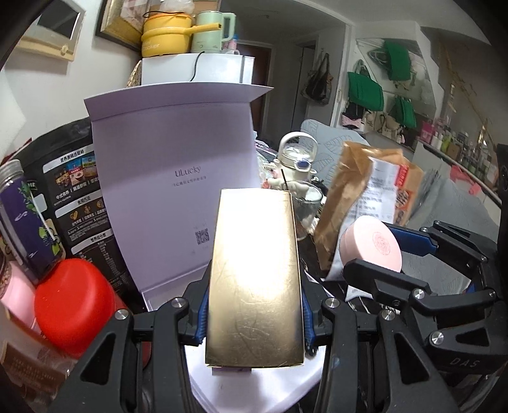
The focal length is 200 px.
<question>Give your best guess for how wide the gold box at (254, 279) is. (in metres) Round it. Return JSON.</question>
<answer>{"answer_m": 0.04}</answer>
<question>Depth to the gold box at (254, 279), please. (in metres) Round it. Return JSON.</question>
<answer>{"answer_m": 0.09}</answer>
